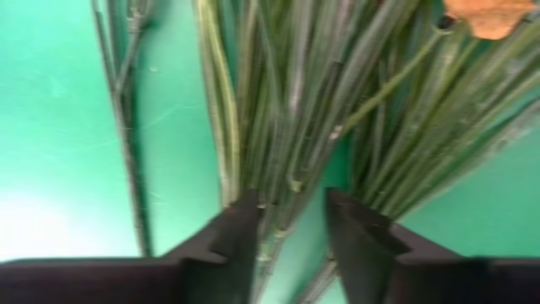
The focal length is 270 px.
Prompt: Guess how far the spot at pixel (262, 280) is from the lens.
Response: 13.3 centimeters

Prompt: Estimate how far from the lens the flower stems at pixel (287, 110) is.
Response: 11.1 centimeters

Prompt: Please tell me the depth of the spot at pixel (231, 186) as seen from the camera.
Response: 12.4 centimeters

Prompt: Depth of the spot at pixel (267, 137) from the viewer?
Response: 11.7 centimeters

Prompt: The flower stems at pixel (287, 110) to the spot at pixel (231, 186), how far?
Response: 4.2 centimeters

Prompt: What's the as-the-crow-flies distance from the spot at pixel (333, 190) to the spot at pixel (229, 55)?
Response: 7.2 centimeters

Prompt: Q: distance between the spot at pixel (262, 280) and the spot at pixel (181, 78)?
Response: 10.3 centimeters

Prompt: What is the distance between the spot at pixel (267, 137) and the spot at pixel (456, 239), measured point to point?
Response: 9.2 centimeters

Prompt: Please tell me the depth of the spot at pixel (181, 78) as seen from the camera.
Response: 12.4 centimeters

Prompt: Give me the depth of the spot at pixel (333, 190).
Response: 10.5 centimeters

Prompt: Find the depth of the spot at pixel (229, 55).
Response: 11.9 centimeters

